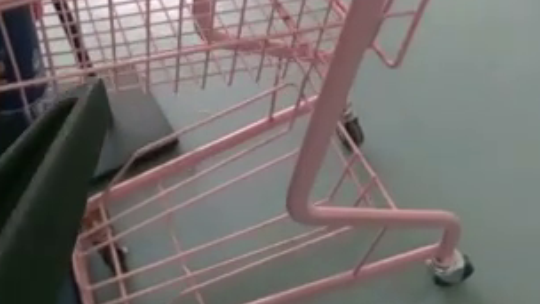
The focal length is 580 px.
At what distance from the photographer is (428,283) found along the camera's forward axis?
1.120 meters

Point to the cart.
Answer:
[340, 48]

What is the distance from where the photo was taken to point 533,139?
4.325 feet

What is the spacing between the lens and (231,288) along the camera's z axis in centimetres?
107.9

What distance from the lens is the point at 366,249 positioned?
1.124 meters

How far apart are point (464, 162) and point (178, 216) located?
0.628 m

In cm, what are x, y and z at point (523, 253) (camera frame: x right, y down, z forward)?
(49.9, 20.0, 115.4)

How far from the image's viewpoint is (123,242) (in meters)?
1.126

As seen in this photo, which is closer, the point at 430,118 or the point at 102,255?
the point at 102,255

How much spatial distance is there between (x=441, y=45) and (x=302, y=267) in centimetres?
73.1

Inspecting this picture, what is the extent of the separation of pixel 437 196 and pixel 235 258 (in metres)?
0.450

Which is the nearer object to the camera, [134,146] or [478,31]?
[134,146]

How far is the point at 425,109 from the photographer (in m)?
1.369

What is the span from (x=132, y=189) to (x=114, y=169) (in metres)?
0.087

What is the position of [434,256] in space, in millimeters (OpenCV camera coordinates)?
(285, 182, 1022)

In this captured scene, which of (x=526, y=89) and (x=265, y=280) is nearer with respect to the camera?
(x=265, y=280)

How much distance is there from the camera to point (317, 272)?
1102 millimetres

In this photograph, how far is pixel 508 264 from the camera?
3.744 ft
